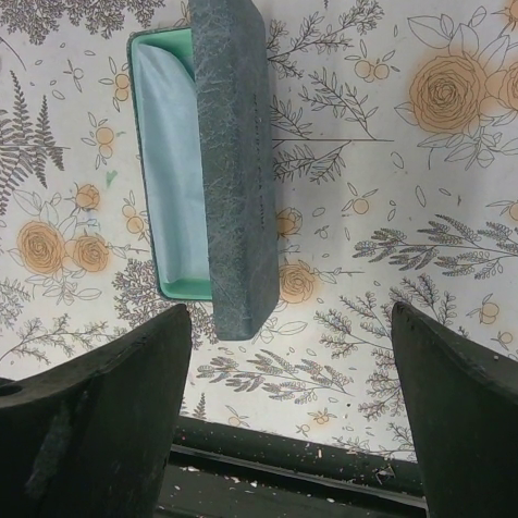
the light-blue cloth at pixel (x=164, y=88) horizontal offset from tool tip - left: 7.2 cm
fingertips to the light-blue cloth along approach axis - 15.3 cm
sideways offset of the lid from fingertips - left: 2.5 cm
tool tip to the lid along axis - 9.6 cm
